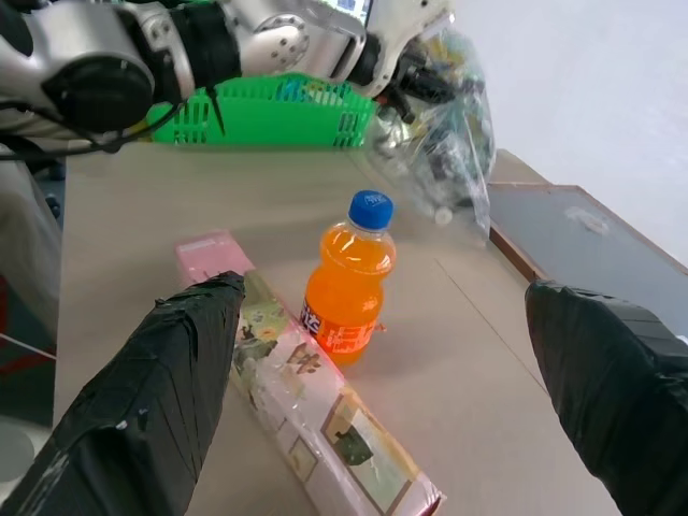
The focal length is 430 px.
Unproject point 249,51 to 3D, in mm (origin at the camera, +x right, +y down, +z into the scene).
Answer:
(-67, -155, 310)

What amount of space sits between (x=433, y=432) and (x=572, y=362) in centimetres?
27.0

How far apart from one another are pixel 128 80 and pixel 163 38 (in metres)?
0.044

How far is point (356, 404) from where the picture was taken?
0.885 feet

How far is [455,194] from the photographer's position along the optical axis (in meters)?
0.453

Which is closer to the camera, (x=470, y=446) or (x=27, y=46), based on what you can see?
(x=27, y=46)

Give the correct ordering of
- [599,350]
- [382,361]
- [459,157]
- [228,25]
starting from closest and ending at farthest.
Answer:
[599,350] < [228,25] < [382,361] < [459,157]

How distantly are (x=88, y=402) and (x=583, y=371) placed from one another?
8.2 cm

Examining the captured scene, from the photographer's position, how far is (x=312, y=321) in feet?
1.054

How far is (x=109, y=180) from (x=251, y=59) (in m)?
0.272

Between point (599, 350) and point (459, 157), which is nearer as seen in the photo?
point (599, 350)

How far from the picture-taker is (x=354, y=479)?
236 mm

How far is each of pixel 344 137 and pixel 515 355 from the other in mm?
427

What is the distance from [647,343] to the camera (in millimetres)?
66

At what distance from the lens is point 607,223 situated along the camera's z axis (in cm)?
65.9

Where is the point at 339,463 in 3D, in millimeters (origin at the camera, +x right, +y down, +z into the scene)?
(-1, 116, 241)

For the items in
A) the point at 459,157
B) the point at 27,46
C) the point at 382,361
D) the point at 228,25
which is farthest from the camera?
the point at 459,157

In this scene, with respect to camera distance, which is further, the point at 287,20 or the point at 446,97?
the point at 446,97

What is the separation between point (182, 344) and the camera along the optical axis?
0.069 m

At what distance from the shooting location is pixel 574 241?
57.9 centimetres

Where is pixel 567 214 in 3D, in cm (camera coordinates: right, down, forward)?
(34.8, -7.0, 65.0)

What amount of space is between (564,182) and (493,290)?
481mm

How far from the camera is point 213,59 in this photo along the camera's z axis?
0.304 metres
